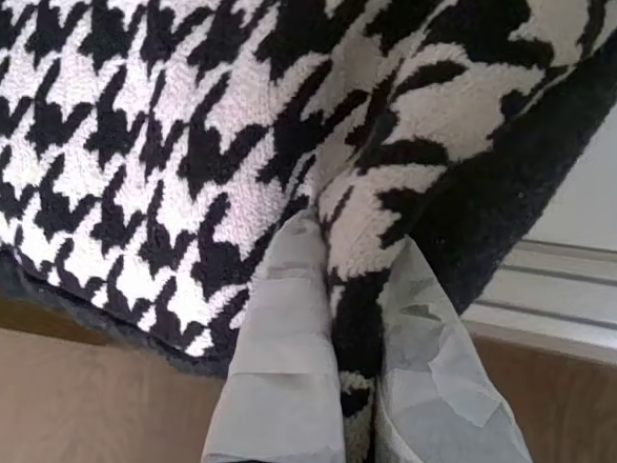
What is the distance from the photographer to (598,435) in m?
0.665

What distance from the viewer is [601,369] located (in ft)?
2.224

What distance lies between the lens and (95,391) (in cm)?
103.5

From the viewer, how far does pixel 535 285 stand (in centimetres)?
65.7

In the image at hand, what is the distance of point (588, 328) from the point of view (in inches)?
24.66

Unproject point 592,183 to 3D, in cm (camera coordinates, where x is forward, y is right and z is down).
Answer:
(66.0, 26.7, -4.5)

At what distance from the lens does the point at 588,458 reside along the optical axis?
2.177ft

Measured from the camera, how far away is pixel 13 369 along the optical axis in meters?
1.148

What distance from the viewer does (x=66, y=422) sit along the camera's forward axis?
105.1cm

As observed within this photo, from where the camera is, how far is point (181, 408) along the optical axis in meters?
0.934
